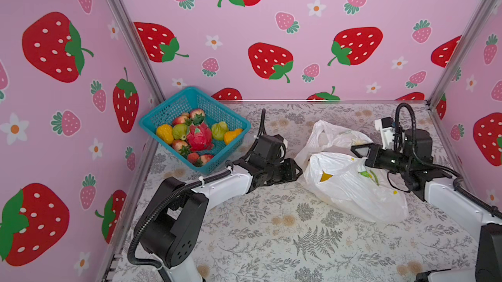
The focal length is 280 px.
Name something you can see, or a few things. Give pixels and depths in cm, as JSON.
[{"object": "yellow fake lemon", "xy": [165, 131], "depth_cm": 106.7}, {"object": "small red fake strawberry", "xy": [182, 146], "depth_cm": 102.4}, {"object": "red fake apple", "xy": [179, 120], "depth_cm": 111.0}]
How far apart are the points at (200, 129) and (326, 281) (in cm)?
63.7
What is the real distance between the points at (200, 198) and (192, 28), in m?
0.73
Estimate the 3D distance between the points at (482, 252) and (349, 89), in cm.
86.1
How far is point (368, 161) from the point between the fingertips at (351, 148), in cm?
9.7
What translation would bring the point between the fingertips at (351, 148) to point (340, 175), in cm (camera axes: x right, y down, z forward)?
-5.3, 6.7, -9.0
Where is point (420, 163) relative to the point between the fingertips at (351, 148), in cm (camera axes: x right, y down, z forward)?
12.7, 2.7, -16.8
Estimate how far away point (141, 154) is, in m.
1.11
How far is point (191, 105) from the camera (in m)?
1.19
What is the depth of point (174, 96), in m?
1.13
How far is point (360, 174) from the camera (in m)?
0.80
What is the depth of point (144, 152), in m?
1.13
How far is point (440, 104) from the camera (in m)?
1.24
